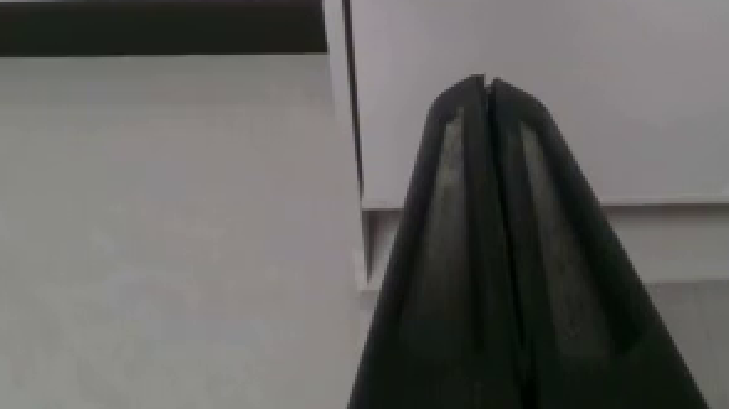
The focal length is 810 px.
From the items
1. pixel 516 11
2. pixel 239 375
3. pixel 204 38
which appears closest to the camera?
pixel 516 11

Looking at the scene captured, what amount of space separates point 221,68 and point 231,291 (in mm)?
239

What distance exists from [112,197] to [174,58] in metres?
0.161

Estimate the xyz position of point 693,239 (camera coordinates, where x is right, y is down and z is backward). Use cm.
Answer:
(28.5, 3.0, -69.5)

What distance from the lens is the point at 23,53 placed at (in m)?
0.811

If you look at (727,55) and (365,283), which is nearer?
(727,55)

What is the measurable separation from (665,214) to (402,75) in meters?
0.353

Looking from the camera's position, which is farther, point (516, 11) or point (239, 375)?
point (239, 375)

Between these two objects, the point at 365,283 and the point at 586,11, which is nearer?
the point at 586,11

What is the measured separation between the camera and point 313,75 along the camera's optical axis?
2.656 feet

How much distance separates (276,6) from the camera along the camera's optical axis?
77.1cm

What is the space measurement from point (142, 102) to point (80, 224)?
0.443ft

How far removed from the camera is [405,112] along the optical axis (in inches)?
19.06

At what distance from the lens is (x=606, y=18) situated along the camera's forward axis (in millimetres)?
422

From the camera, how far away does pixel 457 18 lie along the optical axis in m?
0.420

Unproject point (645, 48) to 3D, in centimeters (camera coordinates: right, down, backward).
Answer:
(15.7, -8.8, -44.1)

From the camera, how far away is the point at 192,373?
0.675m

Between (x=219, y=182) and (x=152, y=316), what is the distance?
0.135 m

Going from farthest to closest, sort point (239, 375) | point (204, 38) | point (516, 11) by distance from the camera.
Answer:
point (204, 38) > point (239, 375) > point (516, 11)

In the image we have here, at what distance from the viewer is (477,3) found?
0.412 metres

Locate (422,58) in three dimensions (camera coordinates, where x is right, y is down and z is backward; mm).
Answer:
(31, -82, -445)

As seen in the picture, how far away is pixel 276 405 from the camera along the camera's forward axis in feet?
2.169

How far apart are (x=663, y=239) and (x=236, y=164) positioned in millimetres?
391
